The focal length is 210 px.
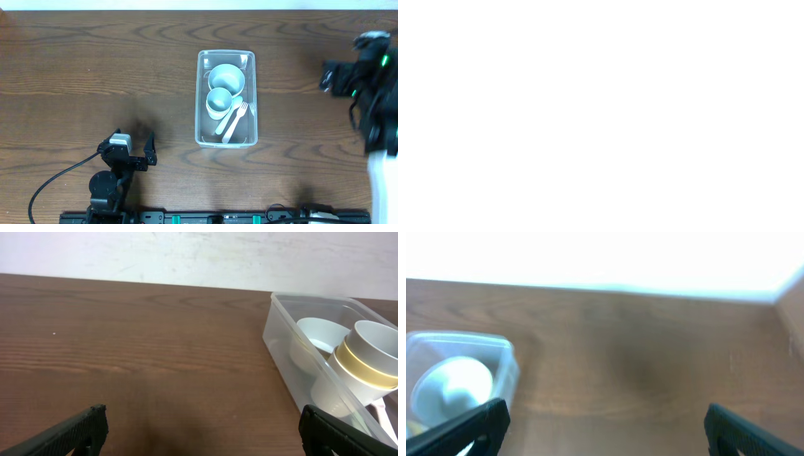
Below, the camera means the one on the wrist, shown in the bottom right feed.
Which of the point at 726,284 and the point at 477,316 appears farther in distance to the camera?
the point at 726,284

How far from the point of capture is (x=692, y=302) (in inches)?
23.13

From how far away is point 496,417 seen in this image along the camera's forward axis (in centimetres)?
9.0

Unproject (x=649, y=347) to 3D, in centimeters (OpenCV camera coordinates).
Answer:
(10.8, 0.8, 49.9)

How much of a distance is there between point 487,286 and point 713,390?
25.05 inches

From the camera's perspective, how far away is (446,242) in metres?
0.444

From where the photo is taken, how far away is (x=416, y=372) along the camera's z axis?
0.346 meters

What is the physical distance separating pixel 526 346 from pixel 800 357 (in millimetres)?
666

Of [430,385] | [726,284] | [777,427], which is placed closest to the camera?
[430,385]

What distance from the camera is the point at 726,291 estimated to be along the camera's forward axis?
0.602 m

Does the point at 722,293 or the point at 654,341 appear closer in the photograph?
the point at 654,341

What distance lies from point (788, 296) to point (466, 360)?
2.636ft

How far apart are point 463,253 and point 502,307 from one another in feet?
0.476

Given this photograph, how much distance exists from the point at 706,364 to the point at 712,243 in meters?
0.283

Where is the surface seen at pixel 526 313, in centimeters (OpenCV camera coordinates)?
(-20.2, -7.8, 53.2)

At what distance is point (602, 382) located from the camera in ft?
1.456

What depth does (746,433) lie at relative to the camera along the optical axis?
6.7 cm

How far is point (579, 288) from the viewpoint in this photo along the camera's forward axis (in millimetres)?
588

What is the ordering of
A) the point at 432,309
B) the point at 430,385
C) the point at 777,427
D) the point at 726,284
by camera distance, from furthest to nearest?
1. the point at 726,284
2. the point at 432,309
3. the point at 777,427
4. the point at 430,385

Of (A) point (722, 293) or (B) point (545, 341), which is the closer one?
(B) point (545, 341)

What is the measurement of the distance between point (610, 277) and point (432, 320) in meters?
0.460

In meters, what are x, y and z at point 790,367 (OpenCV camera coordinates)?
(0.442, 0.057, 0.491)

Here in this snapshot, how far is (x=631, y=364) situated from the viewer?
0.471 metres
